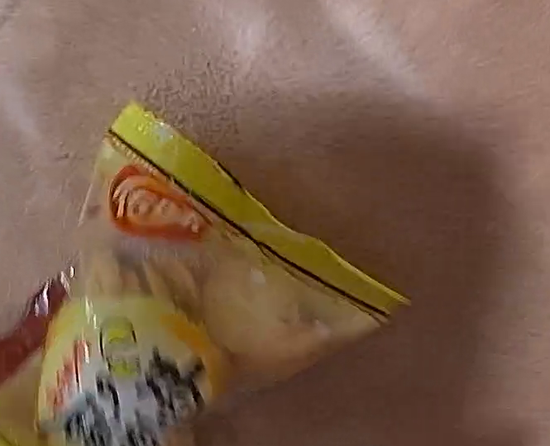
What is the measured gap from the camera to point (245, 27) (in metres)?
0.134

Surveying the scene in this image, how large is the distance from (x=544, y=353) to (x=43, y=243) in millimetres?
166

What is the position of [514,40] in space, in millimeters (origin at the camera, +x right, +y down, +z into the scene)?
(73, -54, 131)

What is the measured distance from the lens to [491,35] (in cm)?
13.1

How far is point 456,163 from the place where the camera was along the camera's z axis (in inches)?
5.44

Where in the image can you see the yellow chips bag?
(184, 325)

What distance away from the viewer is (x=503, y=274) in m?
0.142

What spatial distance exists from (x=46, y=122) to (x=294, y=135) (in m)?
0.076

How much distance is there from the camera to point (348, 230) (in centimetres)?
14.4

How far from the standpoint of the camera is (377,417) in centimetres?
15.1

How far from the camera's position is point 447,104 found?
135mm

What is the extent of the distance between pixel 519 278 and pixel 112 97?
13.1 cm

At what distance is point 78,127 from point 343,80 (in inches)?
3.11

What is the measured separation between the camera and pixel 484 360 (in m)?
0.146

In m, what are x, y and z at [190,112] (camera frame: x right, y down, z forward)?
(-0.023, -0.031, 0.141)
